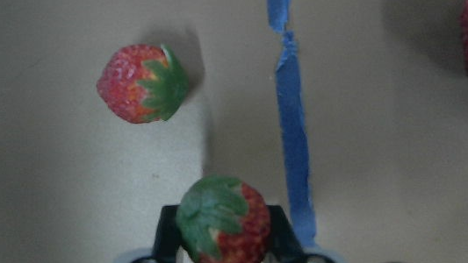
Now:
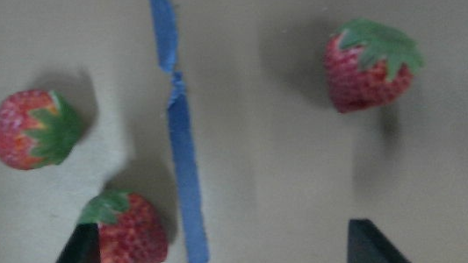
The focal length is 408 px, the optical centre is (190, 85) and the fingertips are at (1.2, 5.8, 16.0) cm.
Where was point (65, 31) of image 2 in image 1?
out of view
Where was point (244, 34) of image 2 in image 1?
out of view
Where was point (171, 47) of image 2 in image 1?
[283, 5]
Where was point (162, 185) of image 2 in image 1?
[268, 153]
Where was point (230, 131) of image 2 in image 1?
[345, 98]
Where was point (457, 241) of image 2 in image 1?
out of view
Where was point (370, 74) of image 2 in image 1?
out of view
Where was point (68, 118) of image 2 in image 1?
[177, 73]
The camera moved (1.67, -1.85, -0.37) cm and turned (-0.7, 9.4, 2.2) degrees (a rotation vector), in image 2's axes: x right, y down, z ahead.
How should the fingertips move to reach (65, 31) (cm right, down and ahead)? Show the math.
Match in image 1: out of view, so can't triangulate
Estimated depth ≈ 16.9 cm
Right of the camera = (x − centre x) × depth / focal length = (65 − 190) × 16.9 / 408 = -5.2 cm
Down from the camera = (y − centre y) × depth / focal length = (31 − 85) × 16.9 / 408 = -2.2 cm
From the fingertips = (right, down, depth) − fingertips = (-5.2, -2.2, 16.9) − (1.2, 5.8, 16.0) = (-6.4, -8.0, 0.9) cm
Between the fingers? no
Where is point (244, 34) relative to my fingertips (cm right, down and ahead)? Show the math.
Match in image 1: out of view, so can't triangulate
Estimated depth ≈ 16.4 cm
Right of the camera = (x − centre x) × depth / focal length = (244 − 190) × 16.4 / 408 = 2.2 cm
Down from the camera = (y − centre y) × depth / focal length = (34 − 85) × 16.4 / 408 = -2.0 cm
From the fingertips = (right, down, depth) − fingertips = (2.2, -2.0, 16.4) − (1.2, 5.8, 16.0) = (1.0, -7.8, 0.4) cm
Between the fingers? no
